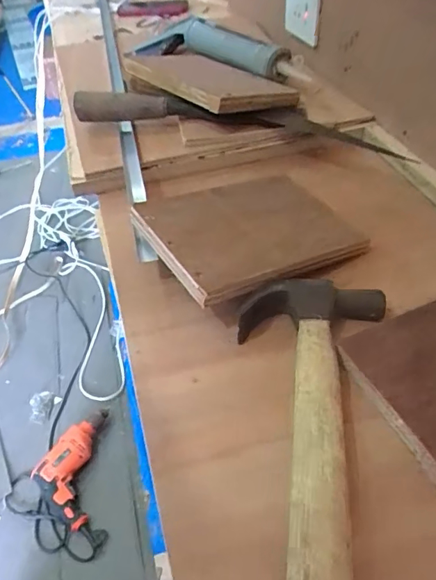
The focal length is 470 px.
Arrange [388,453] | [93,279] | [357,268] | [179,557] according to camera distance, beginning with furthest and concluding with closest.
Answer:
[93,279] → [357,268] → [388,453] → [179,557]

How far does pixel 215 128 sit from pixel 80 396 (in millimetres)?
1024

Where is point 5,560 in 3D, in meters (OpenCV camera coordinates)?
(-0.490, 0.624, 1.075)

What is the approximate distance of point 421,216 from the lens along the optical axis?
1.642 feet

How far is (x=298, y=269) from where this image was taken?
43.5 cm

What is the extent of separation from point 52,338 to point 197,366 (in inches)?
50.97

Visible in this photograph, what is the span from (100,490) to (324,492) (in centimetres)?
103.6

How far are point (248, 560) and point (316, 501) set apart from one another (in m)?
0.06

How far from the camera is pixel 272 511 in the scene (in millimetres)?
304

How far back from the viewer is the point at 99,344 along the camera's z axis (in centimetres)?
152.7

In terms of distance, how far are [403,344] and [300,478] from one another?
14.4 cm

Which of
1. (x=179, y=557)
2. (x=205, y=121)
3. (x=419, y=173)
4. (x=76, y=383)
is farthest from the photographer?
(x=76, y=383)

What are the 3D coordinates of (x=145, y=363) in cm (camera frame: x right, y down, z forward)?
(-6.3, 6.4, 40.5)

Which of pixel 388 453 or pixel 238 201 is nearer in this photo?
pixel 388 453

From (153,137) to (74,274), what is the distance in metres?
1.25

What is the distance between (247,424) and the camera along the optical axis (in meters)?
0.35

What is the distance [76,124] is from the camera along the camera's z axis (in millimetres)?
666

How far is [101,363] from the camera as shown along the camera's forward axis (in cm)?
146.0

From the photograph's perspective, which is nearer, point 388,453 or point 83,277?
point 388,453

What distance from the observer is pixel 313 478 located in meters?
0.29

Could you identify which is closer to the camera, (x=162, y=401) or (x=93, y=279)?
(x=162, y=401)

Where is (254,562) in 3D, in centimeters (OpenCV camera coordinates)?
(2.2, 16.6, 28.5)

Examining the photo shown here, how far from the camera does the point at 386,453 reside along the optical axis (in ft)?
1.10
